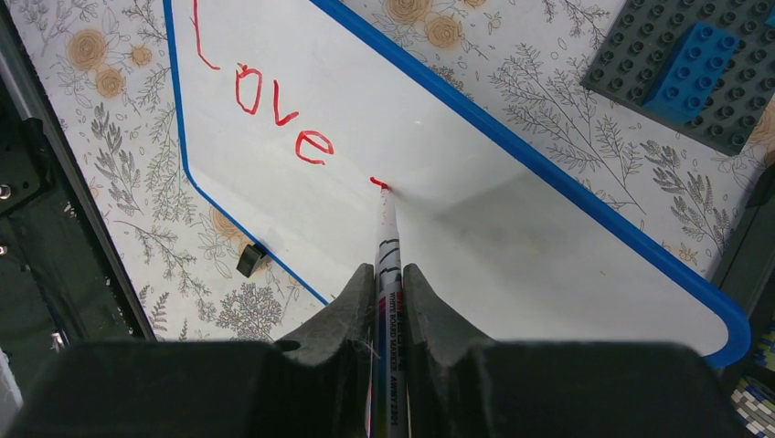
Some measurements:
width across the blue brick at pixel (x=682, y=88): 3cm.
the whiteboard marker at pixel (x=388, y=387) camera range: 10cm.
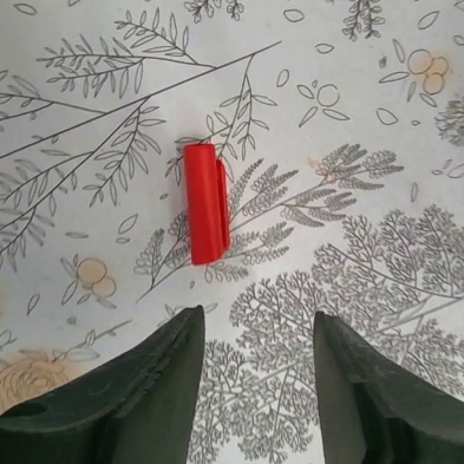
the red marker cap at pixel (x=206, y=169) camera range: 17cm.
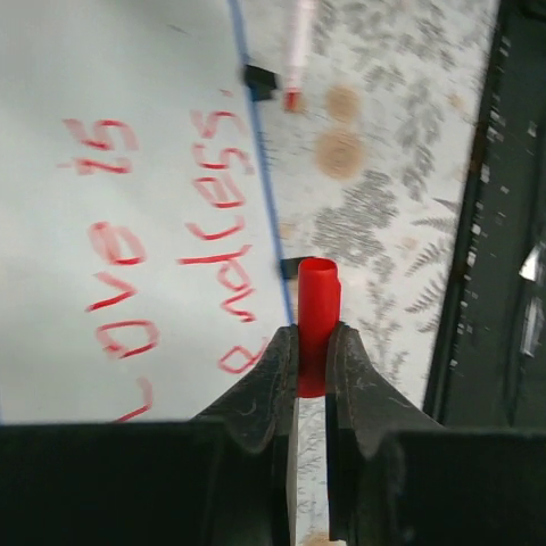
the whiteboard at pixel (x=92, y=120) camera range: 25cm.
